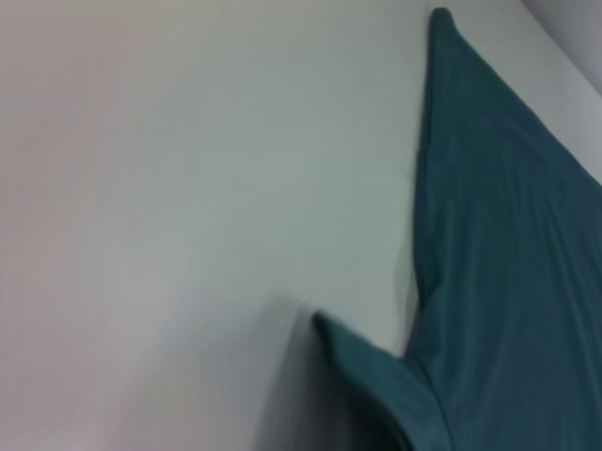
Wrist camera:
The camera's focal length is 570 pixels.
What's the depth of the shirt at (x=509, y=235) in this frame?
It's 0.482 metres away.
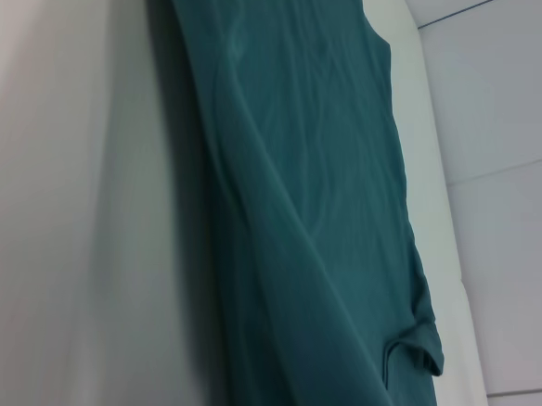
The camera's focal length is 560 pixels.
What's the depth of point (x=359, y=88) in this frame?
It's 0.634 metres away.
